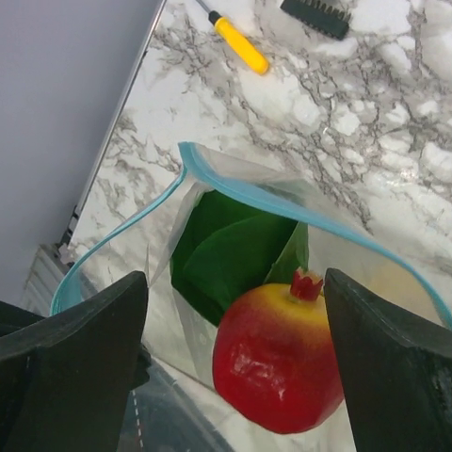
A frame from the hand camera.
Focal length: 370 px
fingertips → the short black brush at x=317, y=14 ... 0.307 metres.
